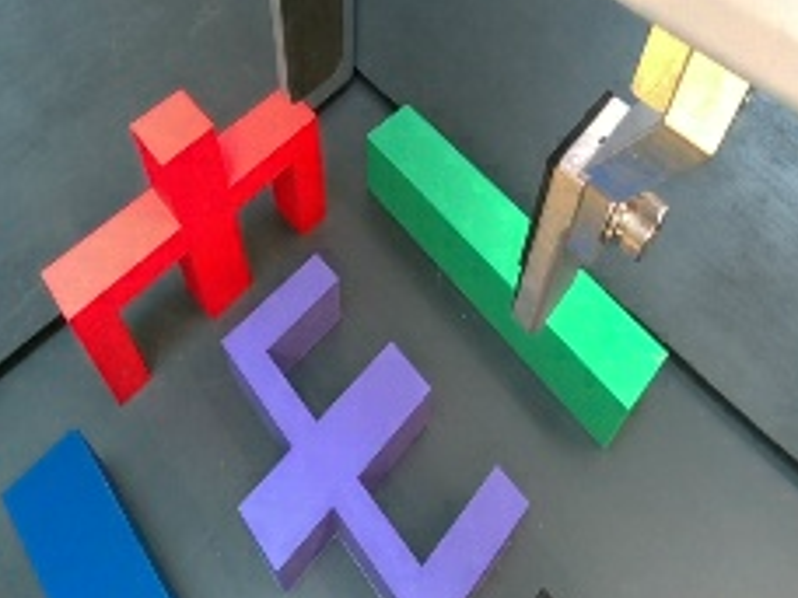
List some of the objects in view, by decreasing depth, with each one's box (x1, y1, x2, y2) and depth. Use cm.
- green rectangular block: [368, 108, 668, 448], 28.3 cm
- red block: [42, 91, 326, 402], 28.0 cm
- yellow block: [634, 24, 749, 157], 8.8 cm

